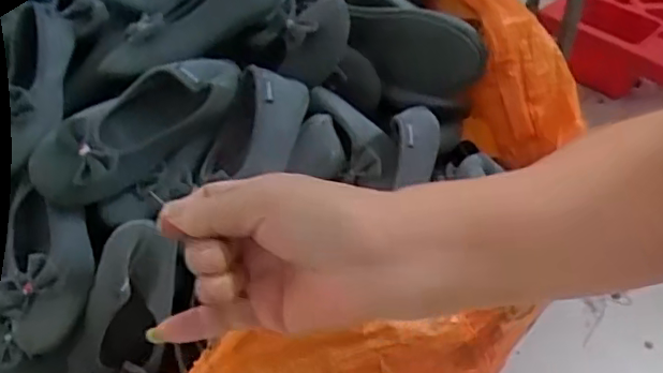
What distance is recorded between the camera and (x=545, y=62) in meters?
0.84

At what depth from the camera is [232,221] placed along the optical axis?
0.31m

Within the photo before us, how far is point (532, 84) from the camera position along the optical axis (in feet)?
2.72

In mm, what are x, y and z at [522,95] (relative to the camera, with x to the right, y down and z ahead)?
(247, -117, 828)

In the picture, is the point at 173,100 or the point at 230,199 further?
the point at 173,100

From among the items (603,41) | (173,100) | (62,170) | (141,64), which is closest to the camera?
(62,170)

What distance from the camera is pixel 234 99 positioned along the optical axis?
731mm

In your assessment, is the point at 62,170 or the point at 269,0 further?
the point at 269,0

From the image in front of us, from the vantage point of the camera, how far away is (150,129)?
2.418 feet

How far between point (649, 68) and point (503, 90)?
0.65 metres

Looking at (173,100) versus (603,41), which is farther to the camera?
(603,41)

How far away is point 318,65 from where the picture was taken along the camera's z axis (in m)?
0.83

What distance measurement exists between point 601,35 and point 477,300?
115.6 cm

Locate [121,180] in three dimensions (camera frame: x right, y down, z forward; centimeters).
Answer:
(-23.1, -0.6, 70.8)

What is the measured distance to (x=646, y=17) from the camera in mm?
1346

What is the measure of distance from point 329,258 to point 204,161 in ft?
1.47

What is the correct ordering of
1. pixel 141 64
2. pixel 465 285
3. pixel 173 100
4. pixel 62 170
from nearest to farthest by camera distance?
pixel 465 285, pixel 62 170, pixel 173 100, pixel 141 64

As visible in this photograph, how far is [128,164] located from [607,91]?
102.5 cm

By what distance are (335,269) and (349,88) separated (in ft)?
1.94

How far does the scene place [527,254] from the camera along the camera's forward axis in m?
0.31

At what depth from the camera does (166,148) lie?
2.423 ft

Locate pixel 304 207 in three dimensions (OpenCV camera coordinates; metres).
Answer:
(-0.013, 0.010, 0.300)

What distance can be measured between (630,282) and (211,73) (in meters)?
0.53
